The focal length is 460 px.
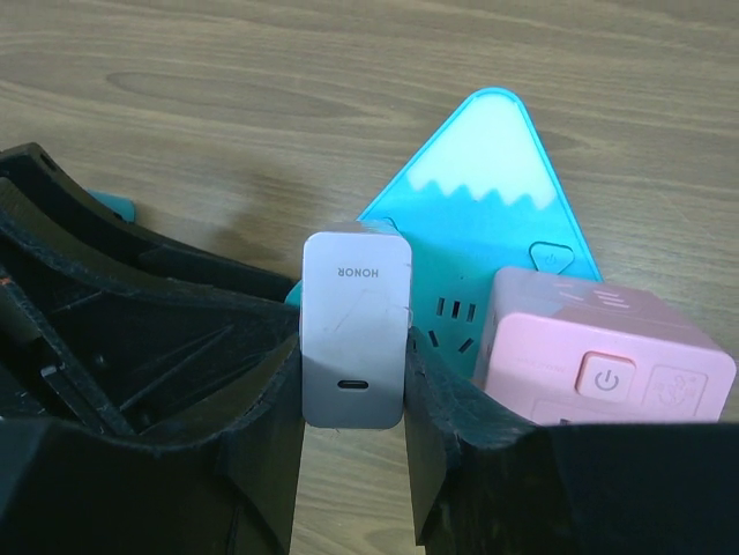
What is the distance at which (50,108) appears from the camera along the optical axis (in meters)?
0.269

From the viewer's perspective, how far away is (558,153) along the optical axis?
0.213 m

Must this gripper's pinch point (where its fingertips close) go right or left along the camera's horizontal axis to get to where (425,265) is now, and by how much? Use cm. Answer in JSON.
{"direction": "right", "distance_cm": 2.6}

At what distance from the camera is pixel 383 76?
0.230 meters

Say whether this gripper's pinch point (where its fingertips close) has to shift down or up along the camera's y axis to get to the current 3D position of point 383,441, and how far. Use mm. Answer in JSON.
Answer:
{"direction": "down", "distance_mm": 61}

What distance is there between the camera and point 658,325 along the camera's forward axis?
127 millimetres

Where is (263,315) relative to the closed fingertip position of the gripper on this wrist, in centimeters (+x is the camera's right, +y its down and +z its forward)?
(-3.6, -0.6, 2.6)

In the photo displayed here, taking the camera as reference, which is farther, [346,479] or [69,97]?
[69,97]

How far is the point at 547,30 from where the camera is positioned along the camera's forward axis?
0.215 m

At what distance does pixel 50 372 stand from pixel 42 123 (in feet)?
0.681

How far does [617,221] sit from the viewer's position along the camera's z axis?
208mm

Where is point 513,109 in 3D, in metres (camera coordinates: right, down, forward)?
(0.052, -0.063, 0.167)

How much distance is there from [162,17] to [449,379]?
26.7cm

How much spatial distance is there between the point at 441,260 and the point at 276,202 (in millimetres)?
103

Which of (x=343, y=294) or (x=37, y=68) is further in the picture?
(x=37, y=68)

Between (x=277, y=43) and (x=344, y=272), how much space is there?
178 millimetres

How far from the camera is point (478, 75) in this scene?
8.70 inches

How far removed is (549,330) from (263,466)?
80 millimetres

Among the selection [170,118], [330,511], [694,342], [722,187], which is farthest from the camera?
[170,118]

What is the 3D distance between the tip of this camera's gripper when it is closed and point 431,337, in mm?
43

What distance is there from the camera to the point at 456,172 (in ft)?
0.576

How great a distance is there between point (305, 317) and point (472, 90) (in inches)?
6.20

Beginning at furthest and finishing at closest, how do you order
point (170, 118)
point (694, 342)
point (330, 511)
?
point (170, 118)
point (330, 511)
point (694, 342)

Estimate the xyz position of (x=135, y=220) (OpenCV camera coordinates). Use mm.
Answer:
(-133, -34, 256)

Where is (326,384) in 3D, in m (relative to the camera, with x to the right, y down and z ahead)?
(-0.012, 0.028, 0.125)

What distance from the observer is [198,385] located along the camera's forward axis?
0.553 feet

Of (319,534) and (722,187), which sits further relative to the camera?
(319,534)
